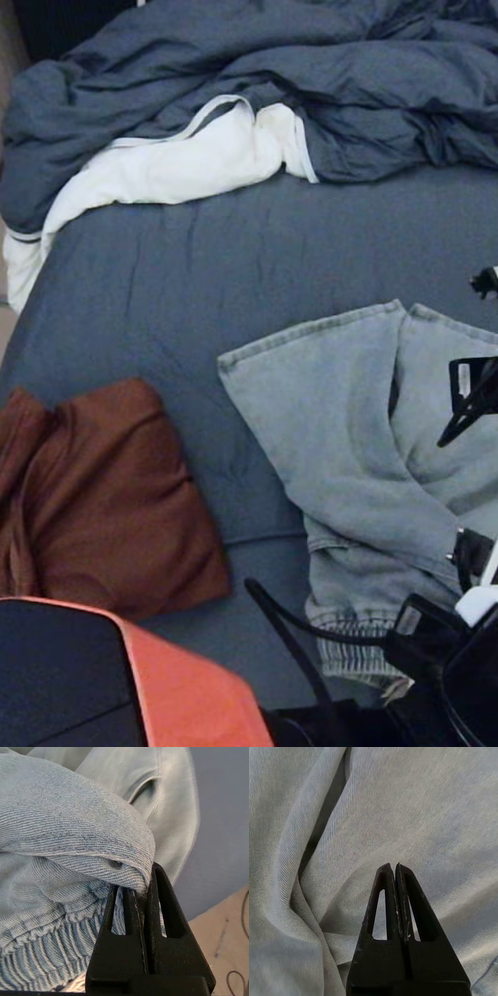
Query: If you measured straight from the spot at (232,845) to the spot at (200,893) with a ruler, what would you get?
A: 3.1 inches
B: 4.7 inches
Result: A
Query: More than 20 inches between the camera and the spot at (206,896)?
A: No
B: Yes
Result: A
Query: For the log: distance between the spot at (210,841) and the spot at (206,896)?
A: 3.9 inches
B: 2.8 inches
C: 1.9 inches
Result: B
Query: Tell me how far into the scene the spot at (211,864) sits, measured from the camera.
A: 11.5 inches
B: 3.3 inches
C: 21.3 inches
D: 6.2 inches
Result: A
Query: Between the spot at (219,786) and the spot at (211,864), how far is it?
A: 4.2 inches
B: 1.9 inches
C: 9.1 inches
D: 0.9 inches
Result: A
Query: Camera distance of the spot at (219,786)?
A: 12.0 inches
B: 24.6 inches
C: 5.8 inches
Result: A
